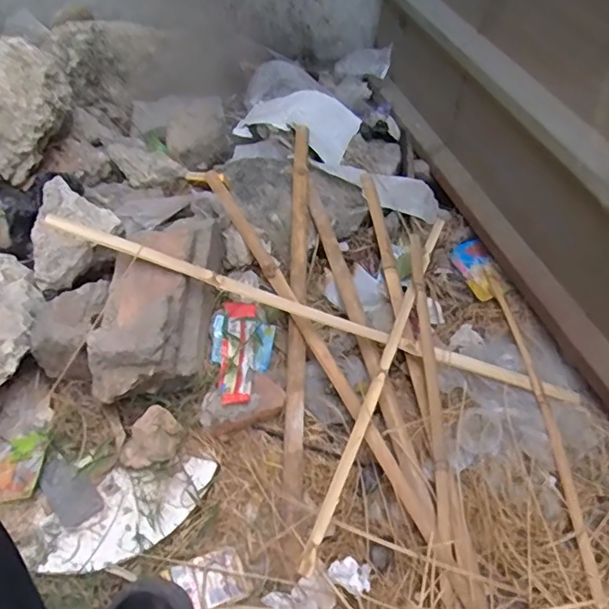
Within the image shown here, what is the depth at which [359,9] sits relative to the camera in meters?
1.45

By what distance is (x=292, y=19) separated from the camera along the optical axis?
1.43m

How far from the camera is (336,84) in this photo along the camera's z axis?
1.48 m

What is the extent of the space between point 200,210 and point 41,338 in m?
0.36

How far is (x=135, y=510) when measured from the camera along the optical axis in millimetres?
804

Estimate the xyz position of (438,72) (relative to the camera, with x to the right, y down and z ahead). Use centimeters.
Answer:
(30.9, -53.5, 127.0)

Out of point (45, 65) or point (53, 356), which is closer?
point (53, 356)

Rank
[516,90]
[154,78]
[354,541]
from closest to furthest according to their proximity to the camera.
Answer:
1. [354,541]
2. [516,90]
3. [154,78]

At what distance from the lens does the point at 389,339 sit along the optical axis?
90.8cm

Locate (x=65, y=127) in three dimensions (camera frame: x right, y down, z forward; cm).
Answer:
(-52.2, -38.7, 120.4)

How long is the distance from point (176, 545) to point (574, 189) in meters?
0.88

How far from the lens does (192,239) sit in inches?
36.89

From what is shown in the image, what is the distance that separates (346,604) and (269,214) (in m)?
0.71

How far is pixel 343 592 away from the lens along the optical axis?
2.439 feet

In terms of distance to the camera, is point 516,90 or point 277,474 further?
point 516,90

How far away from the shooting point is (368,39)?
1497mm

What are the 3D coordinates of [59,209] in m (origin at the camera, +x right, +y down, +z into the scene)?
(-0.426, -0.166, 0.962)

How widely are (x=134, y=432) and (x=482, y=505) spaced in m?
0.53

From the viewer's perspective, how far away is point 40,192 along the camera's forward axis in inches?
39.28

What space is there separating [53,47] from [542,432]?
1.31 metres

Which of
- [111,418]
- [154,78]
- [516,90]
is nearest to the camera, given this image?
[111,418]

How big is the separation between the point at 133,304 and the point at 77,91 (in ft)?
2.35

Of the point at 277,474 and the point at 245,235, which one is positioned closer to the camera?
the point at 277,474
